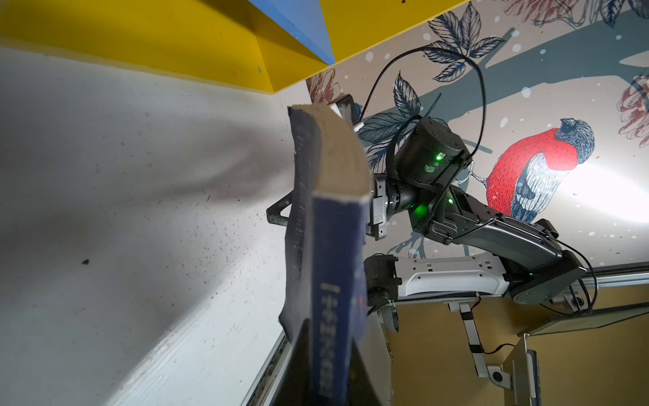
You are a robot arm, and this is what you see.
[INFO] camera range to point (533, 250): 35.4cm
[INFO] shallower of point (145, 19) and point (228, 35): Point (145, 19)
[INFO] deeper of point (96, 82) and point (158, 36): Point (158, 36)
